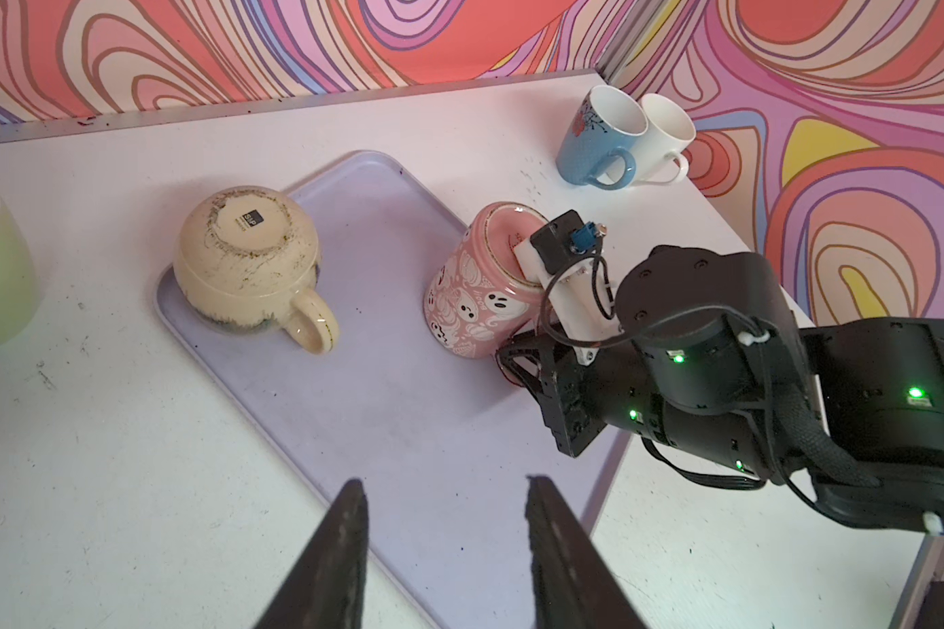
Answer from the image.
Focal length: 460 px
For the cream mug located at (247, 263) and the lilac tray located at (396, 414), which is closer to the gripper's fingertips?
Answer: the cream mug
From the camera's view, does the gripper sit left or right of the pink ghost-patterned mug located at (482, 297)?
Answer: left
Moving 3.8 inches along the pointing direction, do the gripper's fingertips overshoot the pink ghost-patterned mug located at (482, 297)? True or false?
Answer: false
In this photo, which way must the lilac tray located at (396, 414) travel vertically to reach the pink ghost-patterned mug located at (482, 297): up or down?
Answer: up
